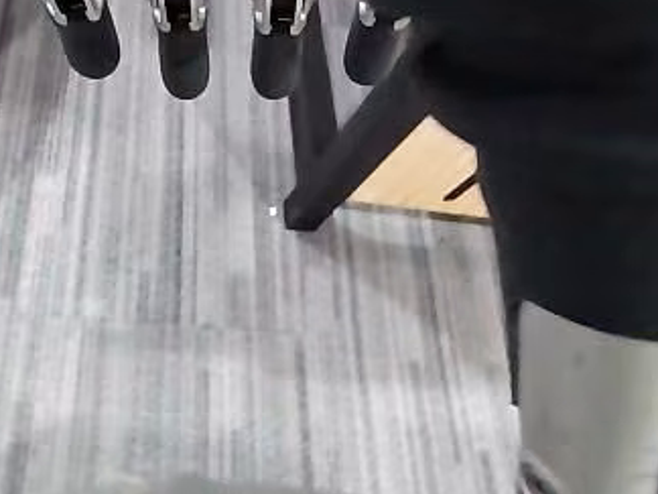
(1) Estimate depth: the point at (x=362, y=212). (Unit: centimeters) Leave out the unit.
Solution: 77.6
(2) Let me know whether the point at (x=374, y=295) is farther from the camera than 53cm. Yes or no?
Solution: yes
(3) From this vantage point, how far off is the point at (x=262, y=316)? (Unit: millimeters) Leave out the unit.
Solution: 672
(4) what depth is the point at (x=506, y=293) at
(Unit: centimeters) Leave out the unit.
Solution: 9.3
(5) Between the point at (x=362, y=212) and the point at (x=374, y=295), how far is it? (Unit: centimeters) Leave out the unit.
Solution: 10.9
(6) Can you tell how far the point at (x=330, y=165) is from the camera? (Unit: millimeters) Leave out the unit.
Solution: 637
